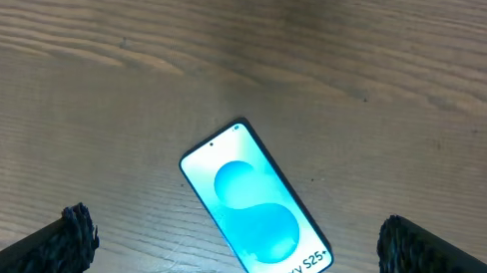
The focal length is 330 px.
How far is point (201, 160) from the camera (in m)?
0.303
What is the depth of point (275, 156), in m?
0.311
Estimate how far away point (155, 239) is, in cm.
30.5
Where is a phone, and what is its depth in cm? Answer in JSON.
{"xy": [269, 230], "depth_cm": 29.6}
